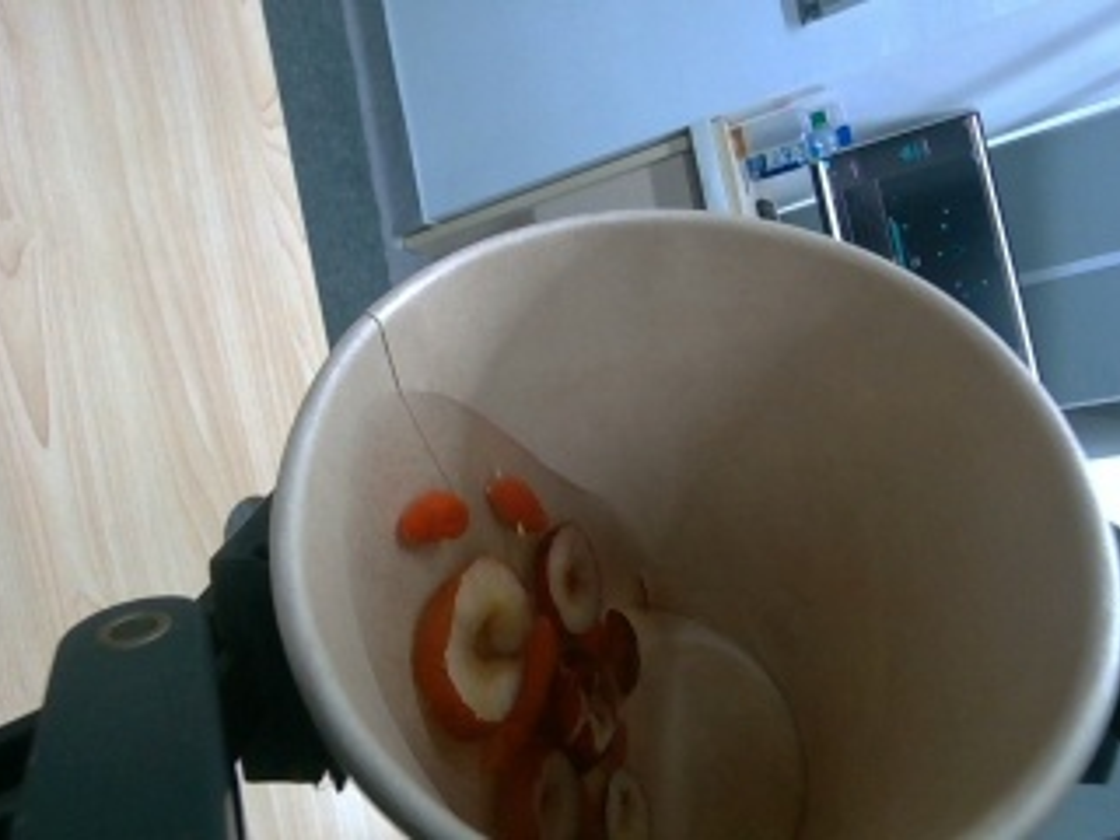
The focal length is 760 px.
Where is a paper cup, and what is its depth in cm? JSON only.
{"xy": [701, 526], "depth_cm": 13.4}
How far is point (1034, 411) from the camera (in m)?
0.079
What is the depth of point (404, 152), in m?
1.663
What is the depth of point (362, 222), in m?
1.574
